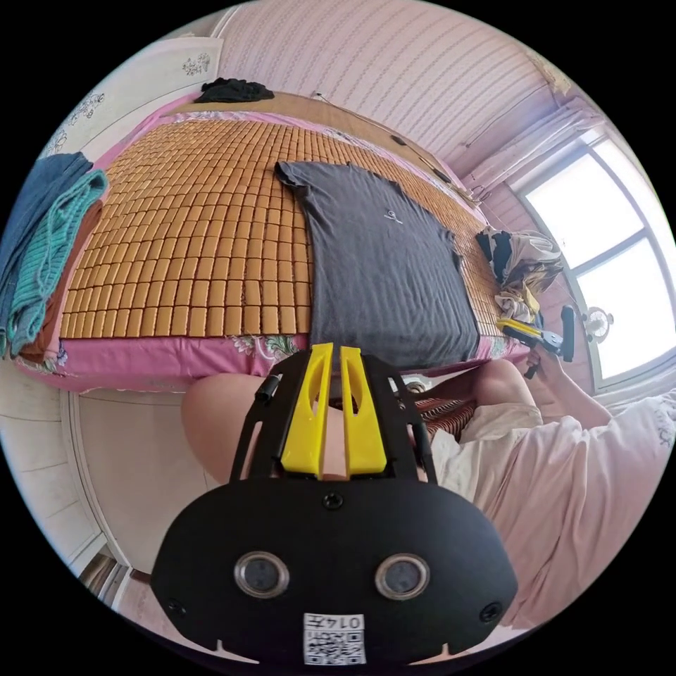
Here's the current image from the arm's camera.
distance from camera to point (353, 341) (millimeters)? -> Somewhere near 301 millimeters.
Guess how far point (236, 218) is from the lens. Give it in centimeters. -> 26.6 centimeters, roughly.
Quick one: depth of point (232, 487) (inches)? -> About 1.8 inches.
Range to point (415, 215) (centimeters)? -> 53.4 centimeters or so.
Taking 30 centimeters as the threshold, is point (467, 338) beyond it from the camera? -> Yes
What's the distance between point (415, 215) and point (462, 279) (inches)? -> Close to 10.1 inches.
